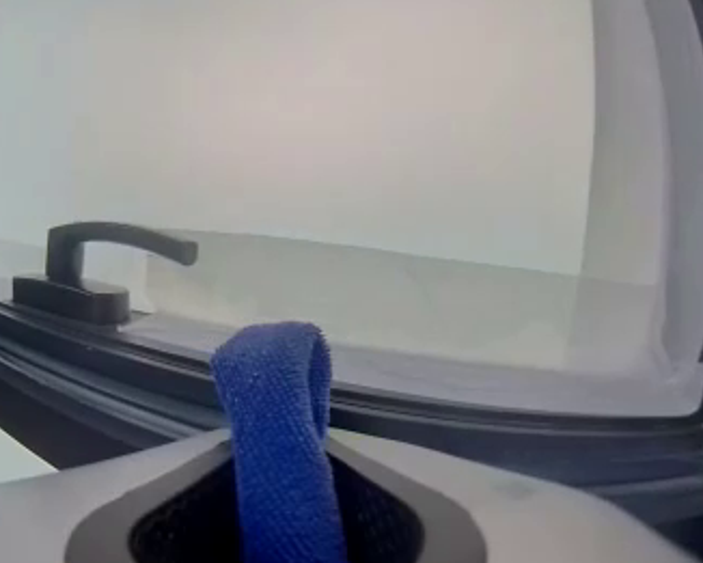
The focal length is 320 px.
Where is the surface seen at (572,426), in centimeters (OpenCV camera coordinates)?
(9.5, 6.0, 12.4)

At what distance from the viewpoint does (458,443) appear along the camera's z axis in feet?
0.396

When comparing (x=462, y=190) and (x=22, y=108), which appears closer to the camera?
(x=462, y=190)

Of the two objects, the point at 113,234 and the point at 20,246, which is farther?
the point at 20,246

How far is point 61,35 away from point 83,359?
0.304 meters

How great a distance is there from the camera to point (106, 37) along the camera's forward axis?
0.582ft

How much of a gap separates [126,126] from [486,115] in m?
0.235

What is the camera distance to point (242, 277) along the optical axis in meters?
0.187

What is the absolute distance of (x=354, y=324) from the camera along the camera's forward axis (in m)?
0.182

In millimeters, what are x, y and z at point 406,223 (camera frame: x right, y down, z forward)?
(29, -30, 172)

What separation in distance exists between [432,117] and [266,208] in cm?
10.4

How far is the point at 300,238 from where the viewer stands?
0.591ft

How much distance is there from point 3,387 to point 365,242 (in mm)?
254

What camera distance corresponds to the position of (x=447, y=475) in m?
0.073

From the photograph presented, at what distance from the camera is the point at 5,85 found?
0.639ft

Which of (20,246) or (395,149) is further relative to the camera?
(20,246)

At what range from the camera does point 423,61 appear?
0.524ft
